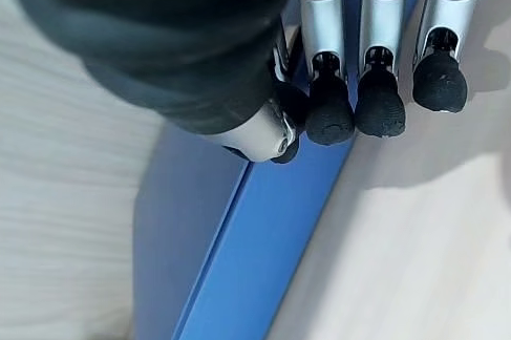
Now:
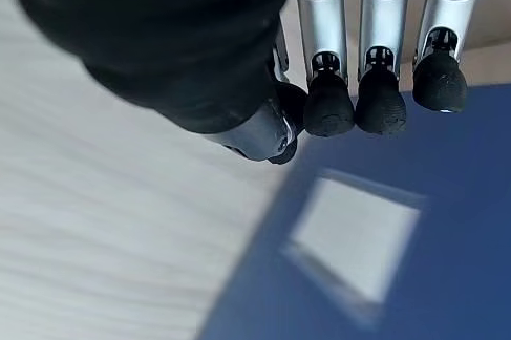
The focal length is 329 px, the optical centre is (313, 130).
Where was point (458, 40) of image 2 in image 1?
on the gripper
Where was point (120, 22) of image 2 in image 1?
on the gripper
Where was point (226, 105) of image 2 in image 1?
on the gripper
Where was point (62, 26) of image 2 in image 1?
on the gripper
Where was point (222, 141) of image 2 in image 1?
on the gripper
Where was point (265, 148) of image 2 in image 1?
on the gripper
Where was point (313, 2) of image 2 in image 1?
on the gripper
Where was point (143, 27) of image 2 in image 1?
on the gripper
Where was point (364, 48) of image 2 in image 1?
on the gripper
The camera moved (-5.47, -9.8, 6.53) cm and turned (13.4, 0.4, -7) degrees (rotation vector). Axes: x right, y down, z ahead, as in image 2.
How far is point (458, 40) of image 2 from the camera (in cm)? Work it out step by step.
Match in image 1: it moves with the camera, so can't triangulate
Depth ≈ 11.9 cm
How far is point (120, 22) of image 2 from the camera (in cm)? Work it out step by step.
Match in image 1: it moves with the camera, so can't triangulate
Depth ≈ 4.7 cm
